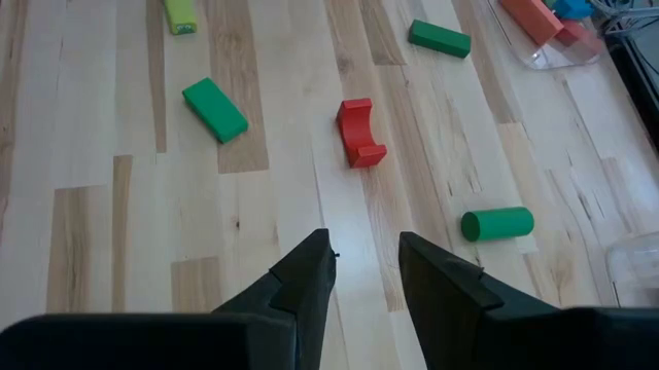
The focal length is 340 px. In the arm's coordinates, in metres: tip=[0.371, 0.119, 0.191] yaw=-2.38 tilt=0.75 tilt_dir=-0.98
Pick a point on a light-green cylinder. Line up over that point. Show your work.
Light-green cylinder: pixel (507, 222)
Spot straight below the gripper: (311, 290)
Gap right in the image ≈ 0.181 m
Gap up in the image ≈ 0.062 m
Image right, in the arm's axes = (cos(yaw), sin(yaw)) = (cos(-2.38), sin(-2.38)) = (-0.724, -0.690)
Image up, in the arm's axes = (-sin(yaw), cos(yaw)) = (0.690, -0.724)
Move = gap right × image right + gap up × image up = 0.181 × (-0.724, -0.690) + 0.062 × (0.690, -0.724) = (-0.088, -0.170) m
Target = tip + move = (0.371, 0.119) + (-0.088, -0.170) = (0.283, -0.051) m
Distance to move = √((-0.088)² + (-0.170)²) = 0.191 m
Lined up before moving (within 0.02 m)? 0.191 ≥ 0.02, so no
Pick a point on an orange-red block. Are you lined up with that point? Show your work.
Orange-red block: pixel (365, 152)
Spot straight below the gripper: (311, 290)
Gap right in the image ≈ 0.042 m
Gap up in the image ≈ 0.120 m
Image right, in the arm's axes = (cos(yaw), sin(yaw)) = (cos(-2.38), sin(-2.38)) = (-0.724, -0.690)
Image up, in the arm's axes = (-sin(yaw), cos(yaw)) = (0.690, -0.724)
Move = gap right × image right + gap up × image up = 0.042 × (-0.724, -0.690) + 0.120 × (0.690, -0.724) = (0.052, -0.116) m
Target = tip + move = (0.371, 0.119) + (0.052, -0.116) = (0.423, 0.003) m
Distance to move = √(0.052² + (-0.116)²) = 0.127 m
Lined up (within 0.02 m)? 0.127 ≥ 0.02, so no
